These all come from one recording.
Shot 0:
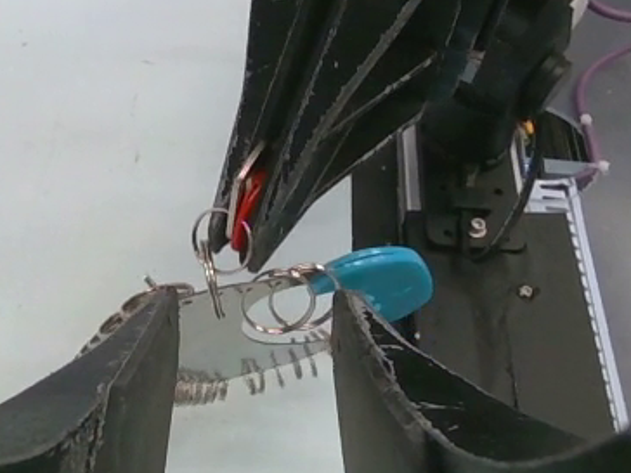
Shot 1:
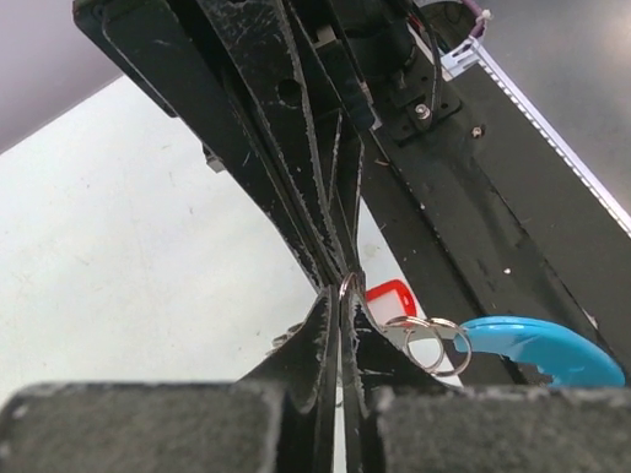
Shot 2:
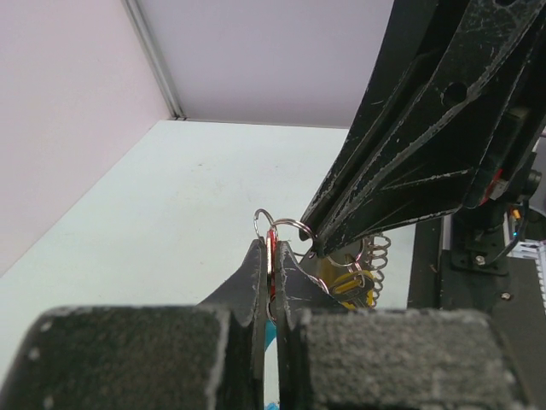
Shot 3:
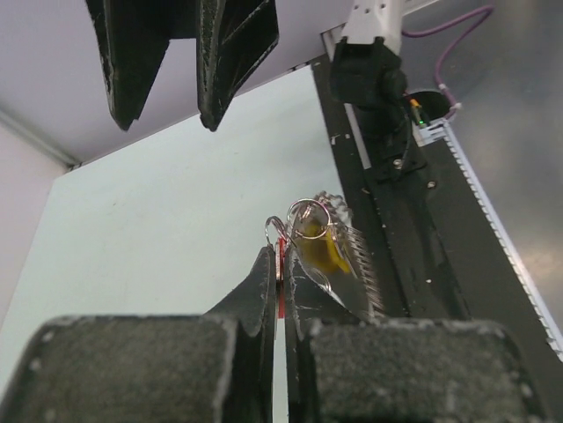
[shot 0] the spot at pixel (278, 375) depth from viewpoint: 16.6 inches
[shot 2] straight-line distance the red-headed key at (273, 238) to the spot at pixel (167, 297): 17.1 inches
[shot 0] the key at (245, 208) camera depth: 6.8 inches
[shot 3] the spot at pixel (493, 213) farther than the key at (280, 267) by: 11.0 inches
